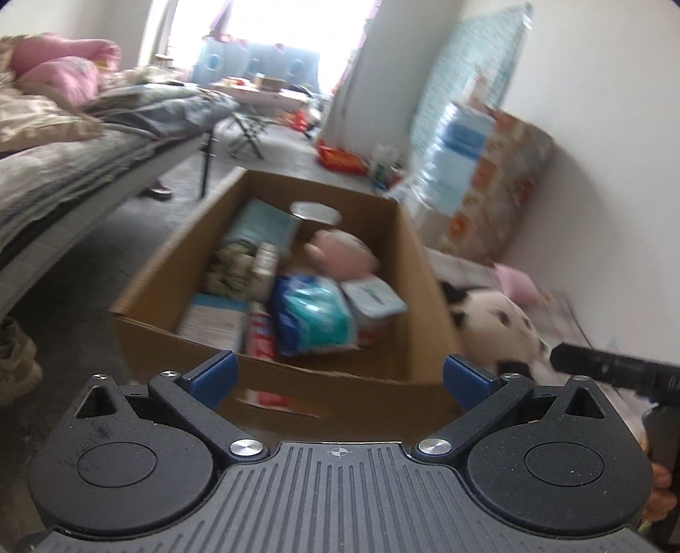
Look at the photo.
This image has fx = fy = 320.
Quick one: depth of the pink plush near (344, 251), in metres? Answer: 0.442 meters
I need to know which of the point at (193, 468) and the point at (182, 265) is farther from the camera. Answer: the point at (182, 265)
camera to the point at (141, 204) distance pls
Use metres. Answer: 1.236 meters
Camera distance of the point at (301, 49), in metres? Answer: 2.970 meters
Straight-line distance, the point at (301, 49) to the pink plush near (344, 251), in metres? Answer: 3.686 meters
